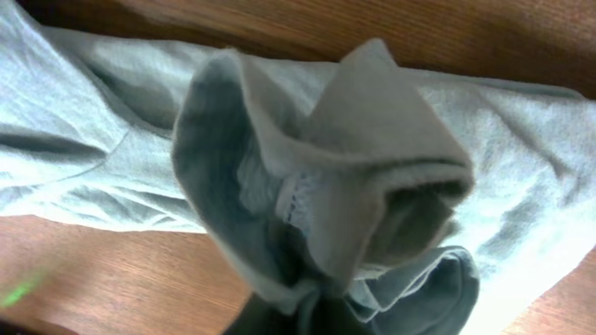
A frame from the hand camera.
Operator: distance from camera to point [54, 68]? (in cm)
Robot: 15 cm
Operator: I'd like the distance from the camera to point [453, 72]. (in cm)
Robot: 15 cm
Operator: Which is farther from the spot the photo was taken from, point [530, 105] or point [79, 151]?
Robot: point [79, 151]
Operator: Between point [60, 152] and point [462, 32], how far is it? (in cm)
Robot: 22 cm
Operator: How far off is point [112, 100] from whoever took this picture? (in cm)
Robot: 15 cm
